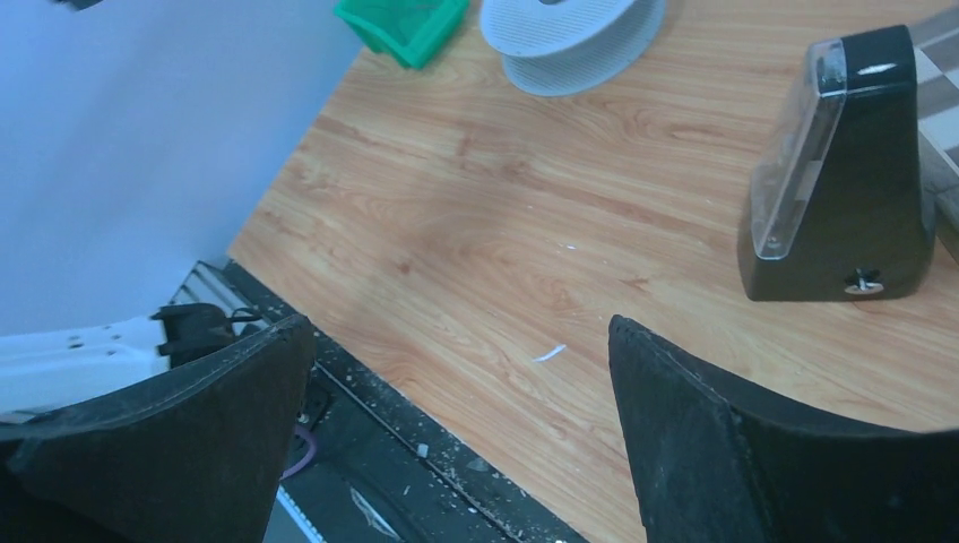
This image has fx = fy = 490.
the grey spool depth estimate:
49.0 centimetres
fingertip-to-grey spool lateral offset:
right: 9.9 centimetres
